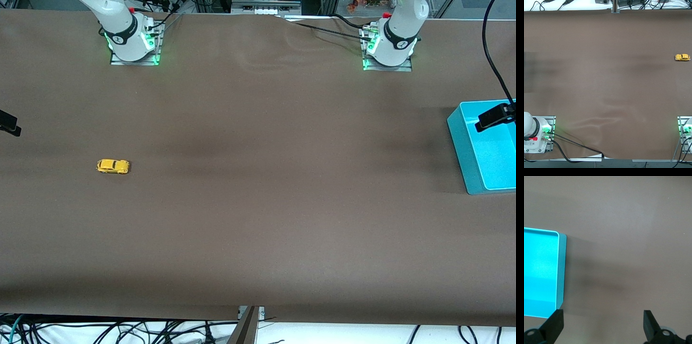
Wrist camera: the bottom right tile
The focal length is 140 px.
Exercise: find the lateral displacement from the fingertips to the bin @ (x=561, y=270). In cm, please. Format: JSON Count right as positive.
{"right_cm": -18.7}
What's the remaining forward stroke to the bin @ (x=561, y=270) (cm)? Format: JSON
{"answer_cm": 35.9}
